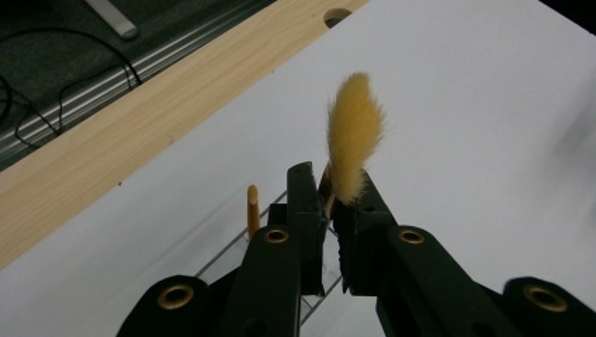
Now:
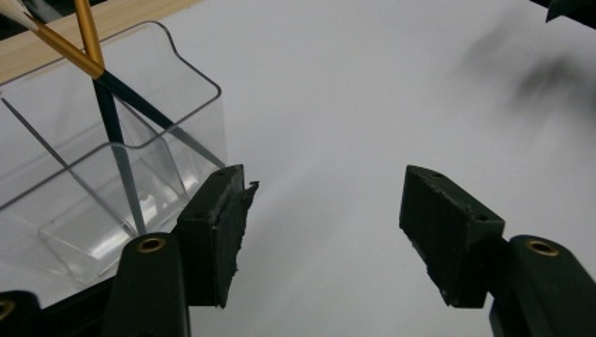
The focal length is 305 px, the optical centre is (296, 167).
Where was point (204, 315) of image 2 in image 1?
out of view
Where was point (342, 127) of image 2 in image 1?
[427, 218]
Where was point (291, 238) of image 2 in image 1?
out of view
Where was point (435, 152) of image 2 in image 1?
[514, 246]
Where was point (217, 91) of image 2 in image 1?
hidden
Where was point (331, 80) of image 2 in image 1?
[415, 162]
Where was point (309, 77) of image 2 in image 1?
[395, 159]
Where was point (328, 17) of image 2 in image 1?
[409, 78]
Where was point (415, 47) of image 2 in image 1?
[496, 115]
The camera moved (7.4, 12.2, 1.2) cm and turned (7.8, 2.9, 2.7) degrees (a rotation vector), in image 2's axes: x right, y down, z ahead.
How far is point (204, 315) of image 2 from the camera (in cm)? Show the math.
In image 1: out of view, so can't triangulate
Depth by eye ≈ 18.7 cm
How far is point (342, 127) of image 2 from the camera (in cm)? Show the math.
In image 1: (427, 218)
Lens distortion: small
Without the rotation = (427, 218) rotated by (-7.8, -2.9, -2.7) degrees = (416, 254)
Disparity in y = 254 - 127 = 127 px
Pixels from centre = 254 - 167 = 87 px
Depth = (focal length * move down - pixels from centre * move ahead) / disparity = (305 * 12.2 - 87 * 1.2) / 127 = (3721 - 104.4) / 127 = 3616.6 / 127 = 28.5 cm
